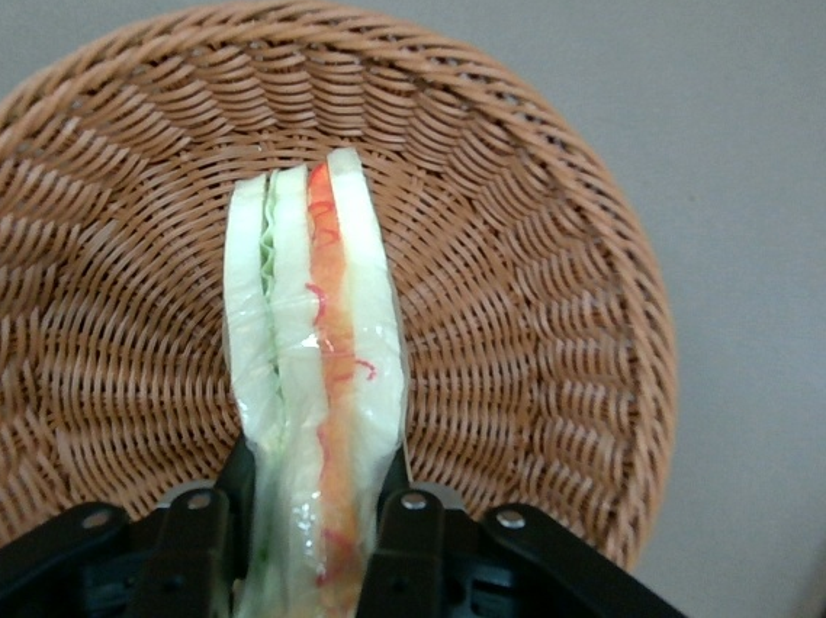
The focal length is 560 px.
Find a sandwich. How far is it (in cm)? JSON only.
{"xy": [317, 356], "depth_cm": 15.1}
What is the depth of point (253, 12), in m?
0.192
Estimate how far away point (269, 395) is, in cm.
14.9
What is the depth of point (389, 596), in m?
0.083
